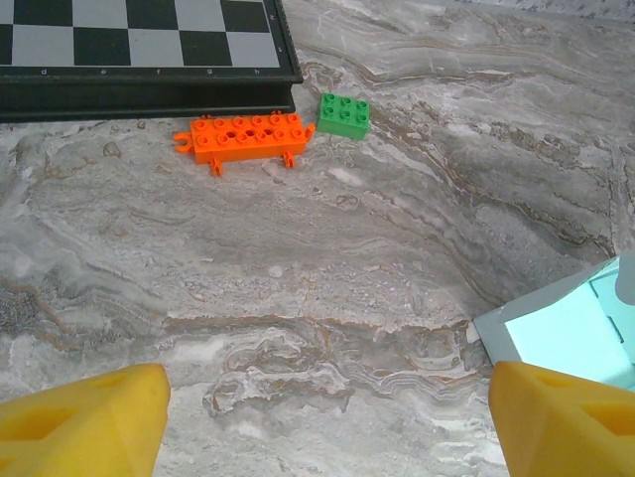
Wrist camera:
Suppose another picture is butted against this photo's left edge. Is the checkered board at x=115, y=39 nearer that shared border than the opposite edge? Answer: yes
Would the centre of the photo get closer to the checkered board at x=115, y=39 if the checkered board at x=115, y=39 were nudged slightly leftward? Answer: no
